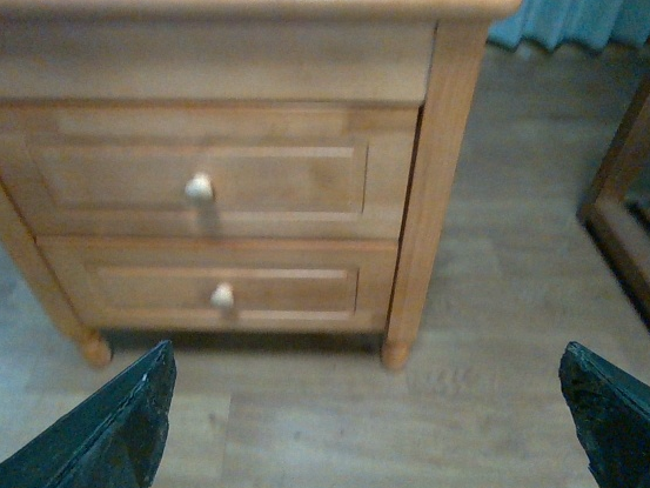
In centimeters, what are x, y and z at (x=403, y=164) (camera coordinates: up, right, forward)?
(7.0, 6.9, 41.0)

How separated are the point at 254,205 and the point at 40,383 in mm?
440

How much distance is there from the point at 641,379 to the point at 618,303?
140 millimetres

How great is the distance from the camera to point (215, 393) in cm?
62.5

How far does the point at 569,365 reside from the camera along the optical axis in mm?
96

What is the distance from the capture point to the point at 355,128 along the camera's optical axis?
38.7cm

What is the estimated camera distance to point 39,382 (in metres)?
0.632

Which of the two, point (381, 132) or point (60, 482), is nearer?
point (60, 482)

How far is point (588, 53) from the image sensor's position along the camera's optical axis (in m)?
1.524

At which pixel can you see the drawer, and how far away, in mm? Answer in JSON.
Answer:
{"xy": [199, 172], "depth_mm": 416}

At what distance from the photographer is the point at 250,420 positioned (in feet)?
1.963

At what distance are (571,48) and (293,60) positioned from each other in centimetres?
155.3

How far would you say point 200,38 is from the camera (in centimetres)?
33.5

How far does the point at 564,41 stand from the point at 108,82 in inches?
63.07

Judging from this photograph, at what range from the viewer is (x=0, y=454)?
1.849 ft

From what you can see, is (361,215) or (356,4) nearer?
(356,4)

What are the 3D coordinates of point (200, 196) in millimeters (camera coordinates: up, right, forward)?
(42, -112, 419)

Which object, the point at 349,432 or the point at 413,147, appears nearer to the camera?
the point at 413,147
